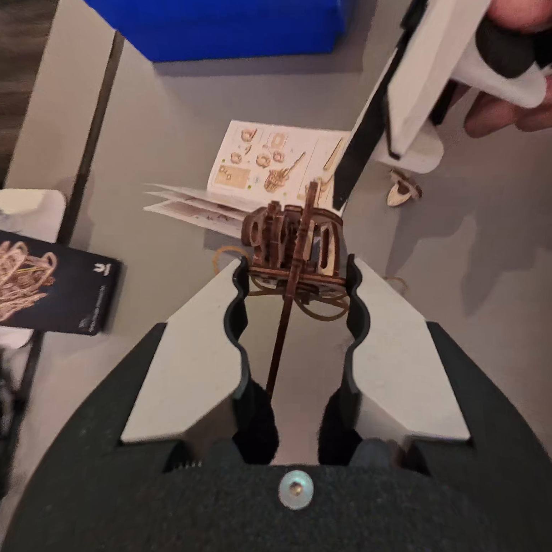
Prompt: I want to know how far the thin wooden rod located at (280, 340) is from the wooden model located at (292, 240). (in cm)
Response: Estimated: 5.1 cm.

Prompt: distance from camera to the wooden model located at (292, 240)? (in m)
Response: Roughly 0.132 m from the viewpoint.

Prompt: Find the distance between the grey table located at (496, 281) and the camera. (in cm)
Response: It's about 21.9 cm away.

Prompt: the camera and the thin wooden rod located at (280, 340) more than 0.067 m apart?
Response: Yes.

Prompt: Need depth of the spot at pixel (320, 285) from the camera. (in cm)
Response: Its depth is about 12.6 cm.

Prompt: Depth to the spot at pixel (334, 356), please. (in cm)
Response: Depth: 25.7 cm.

